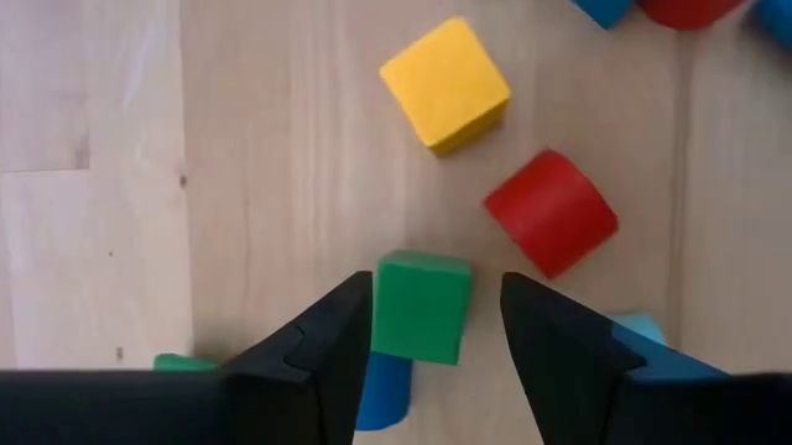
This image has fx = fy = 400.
In the camera image, which way does the gripper travel when it goes straight from the green cube at (421,307) over to the red block at (552,213): right or left? Answer: Right
Suppose a gust pushed the green cube at (421,307) rightward in the camera's view. Would that bring it nearer to the red block at (552,213) side to side? Answer: Yes
If the robot must leave behind whichever item appears nearer the top of the photo, which of the green cube at (421,307) or the red block at (552,213) does it take? Answer: The green cube
